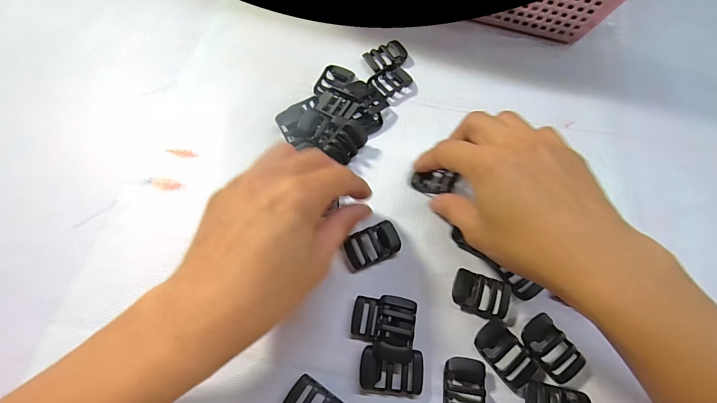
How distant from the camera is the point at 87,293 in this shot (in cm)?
21.8

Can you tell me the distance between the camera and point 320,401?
19.0cm

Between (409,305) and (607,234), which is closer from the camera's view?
(607,234)

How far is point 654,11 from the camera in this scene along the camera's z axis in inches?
13.97

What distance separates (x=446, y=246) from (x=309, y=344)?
0.377 feet

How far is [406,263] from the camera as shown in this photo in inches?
9.22

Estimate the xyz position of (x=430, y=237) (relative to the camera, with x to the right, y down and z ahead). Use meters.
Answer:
(0.053, 0.026, 0.242)

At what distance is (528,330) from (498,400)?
1.84 inches

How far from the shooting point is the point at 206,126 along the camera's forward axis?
10.82 inches

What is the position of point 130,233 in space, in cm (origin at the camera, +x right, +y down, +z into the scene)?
(-16.2, 2.2, 23.3)

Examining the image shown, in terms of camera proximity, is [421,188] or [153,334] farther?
[421,188]

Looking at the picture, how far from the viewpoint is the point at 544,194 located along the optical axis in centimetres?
16.1

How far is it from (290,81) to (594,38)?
0.997 feet

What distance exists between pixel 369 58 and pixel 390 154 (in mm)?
99

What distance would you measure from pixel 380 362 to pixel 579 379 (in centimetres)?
12.8

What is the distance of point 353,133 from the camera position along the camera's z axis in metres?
0.255

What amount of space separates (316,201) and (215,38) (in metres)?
0.240

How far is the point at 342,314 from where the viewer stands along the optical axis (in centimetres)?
21.7

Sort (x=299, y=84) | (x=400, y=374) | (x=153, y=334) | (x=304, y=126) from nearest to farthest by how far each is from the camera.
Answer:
(x=153, y=334), (x=400, y=374), (x=304, y=126), (x=299, y=84)

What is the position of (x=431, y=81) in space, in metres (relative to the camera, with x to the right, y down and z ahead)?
(0.068, -0.111, 0.303)

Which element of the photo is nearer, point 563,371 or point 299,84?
point 563,371

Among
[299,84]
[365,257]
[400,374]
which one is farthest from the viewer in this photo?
[299,84]

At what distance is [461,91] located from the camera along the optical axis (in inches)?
11.87
